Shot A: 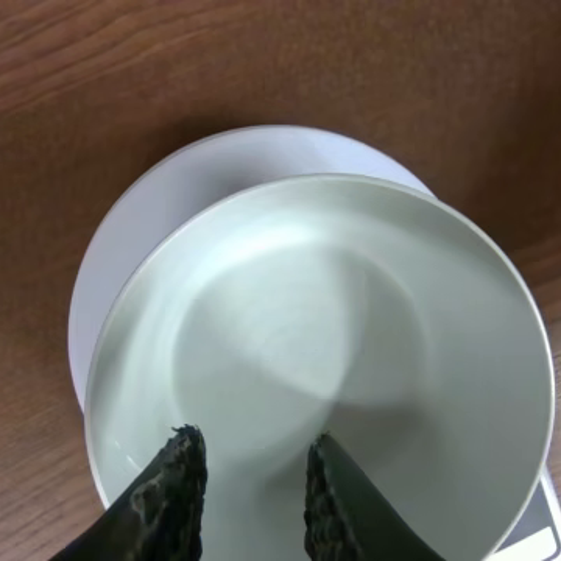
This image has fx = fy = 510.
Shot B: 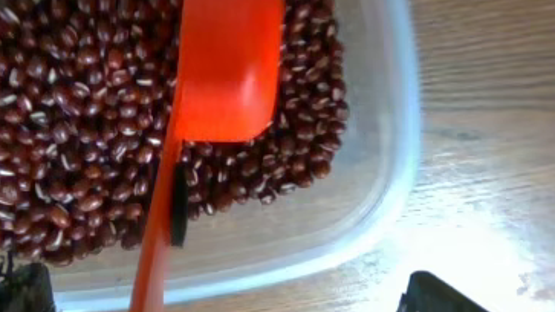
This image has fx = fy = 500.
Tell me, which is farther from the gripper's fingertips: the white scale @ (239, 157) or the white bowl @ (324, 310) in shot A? white scale
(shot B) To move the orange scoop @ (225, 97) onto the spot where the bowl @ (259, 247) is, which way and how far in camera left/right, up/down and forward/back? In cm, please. 1.1 right, 5.0 down, 2.2 forward
